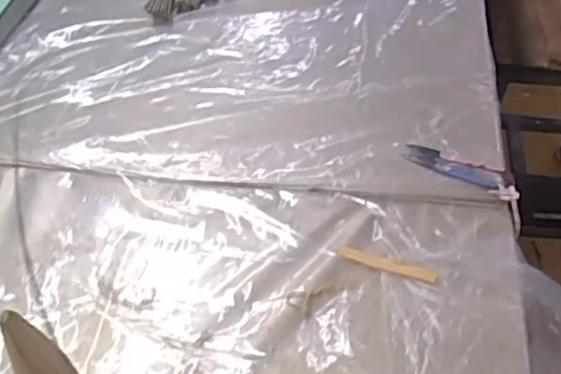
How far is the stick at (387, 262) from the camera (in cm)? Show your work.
Endpoints: (337, 251), (437, 278)
Real span ≈ 8.3 cm
Span in the image = √((437 − 337)² + (278 − 251)²) = 104 px
Focal length ≈ 650 px
Depth = focal length × real span ÷ span in the image = 650 × 8.3 ÷ 104 = 51.9 cm
